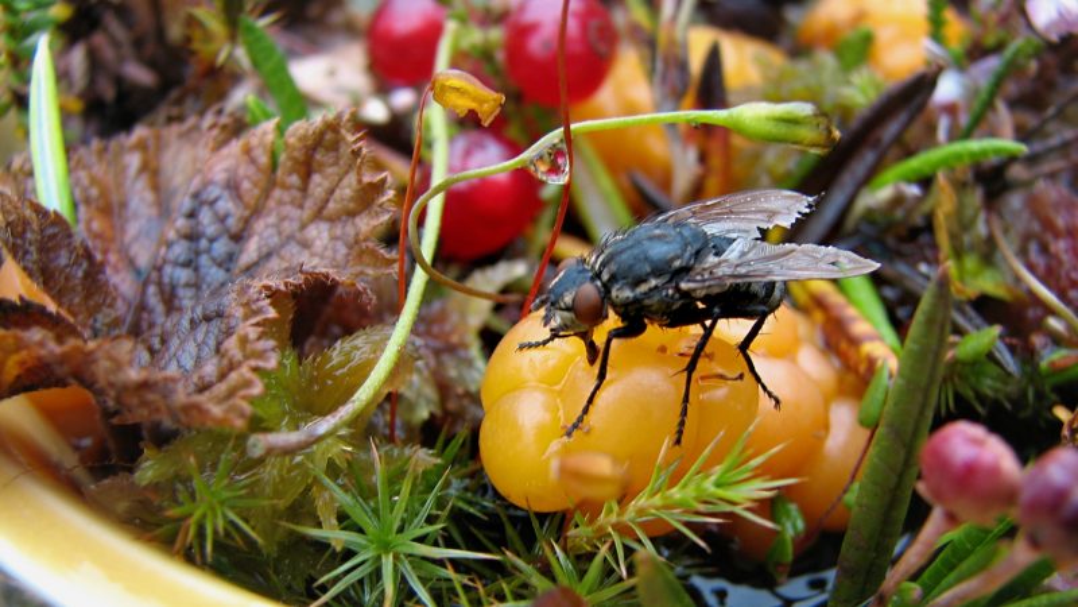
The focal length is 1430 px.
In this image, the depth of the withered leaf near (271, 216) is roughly 53 millimetres.
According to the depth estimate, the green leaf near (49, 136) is 55 millimetres from the camera.
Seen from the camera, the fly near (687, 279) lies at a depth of 48 millimetres.
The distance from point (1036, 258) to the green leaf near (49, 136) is 41 millimetres.
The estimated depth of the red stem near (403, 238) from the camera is 52 millimetres.
